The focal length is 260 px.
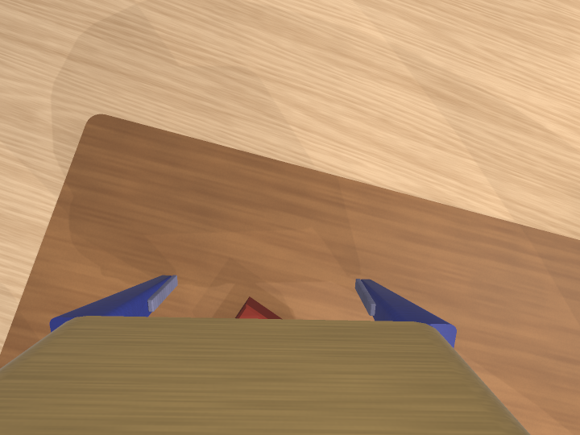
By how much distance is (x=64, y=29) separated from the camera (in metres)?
0.151

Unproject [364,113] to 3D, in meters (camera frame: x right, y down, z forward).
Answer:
(0.045, -0.063, 0.157)

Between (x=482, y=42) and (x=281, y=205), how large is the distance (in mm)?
170

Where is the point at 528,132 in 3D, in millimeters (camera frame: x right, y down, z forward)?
(151, -54, 163)

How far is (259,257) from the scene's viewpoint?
14.2 centimetres

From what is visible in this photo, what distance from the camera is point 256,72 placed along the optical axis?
0.156 meters

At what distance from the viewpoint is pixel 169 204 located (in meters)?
0.142

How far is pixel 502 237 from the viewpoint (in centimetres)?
15.2

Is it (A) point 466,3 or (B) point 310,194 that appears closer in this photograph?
(B) point 310,194

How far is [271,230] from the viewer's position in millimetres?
144

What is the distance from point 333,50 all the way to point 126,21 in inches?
4.95

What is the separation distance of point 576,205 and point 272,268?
0.626ft

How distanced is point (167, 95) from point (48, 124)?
0.066 meters

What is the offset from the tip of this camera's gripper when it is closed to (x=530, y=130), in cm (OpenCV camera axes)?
(16.4, -8.9, 2.7)

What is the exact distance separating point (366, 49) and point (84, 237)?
19.7 cm

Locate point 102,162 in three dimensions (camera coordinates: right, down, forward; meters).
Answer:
(-0.103, -0.030, 0.142)

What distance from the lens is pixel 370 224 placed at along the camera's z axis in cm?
14.8

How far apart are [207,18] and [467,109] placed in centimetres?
17.0

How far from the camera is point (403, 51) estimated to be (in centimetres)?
16.4

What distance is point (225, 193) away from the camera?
0.144 meters

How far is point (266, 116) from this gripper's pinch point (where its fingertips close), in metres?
0.095

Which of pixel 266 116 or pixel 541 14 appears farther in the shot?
pixel 541 14
